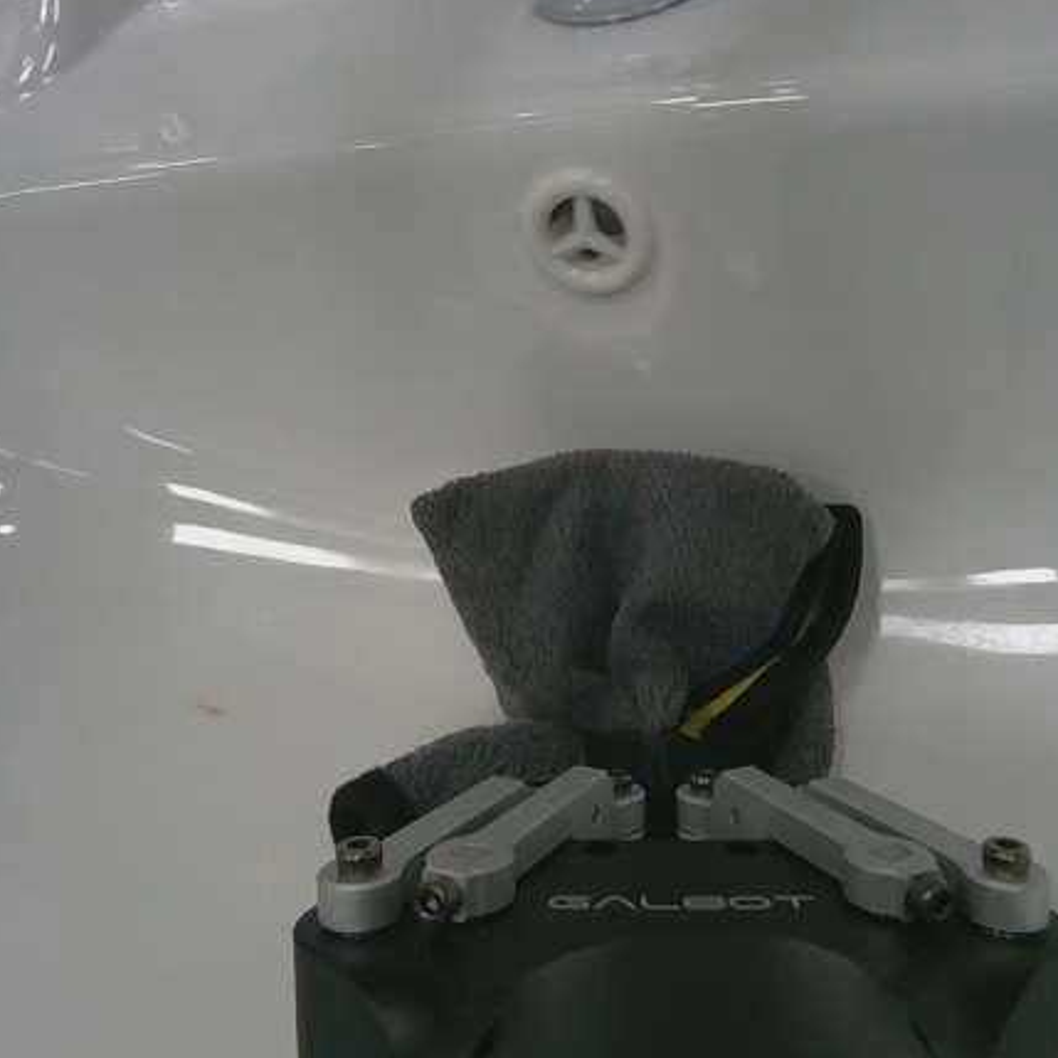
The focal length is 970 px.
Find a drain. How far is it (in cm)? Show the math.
Location: (588, 225)
Endpoints: (589, 173), (589, 292)
Size in the image = 292 - 173 = 119 px
Actual size ≈ 2.6 cm
Distance from the camera = focal length · actual size / size in the image = 970 · 2.6 / 119 = 21.2 cm
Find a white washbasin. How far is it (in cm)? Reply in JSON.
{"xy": [1024, 220], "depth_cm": 18.2}
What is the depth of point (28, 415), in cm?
29.0
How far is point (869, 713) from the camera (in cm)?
23.1
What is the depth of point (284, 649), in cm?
28.1
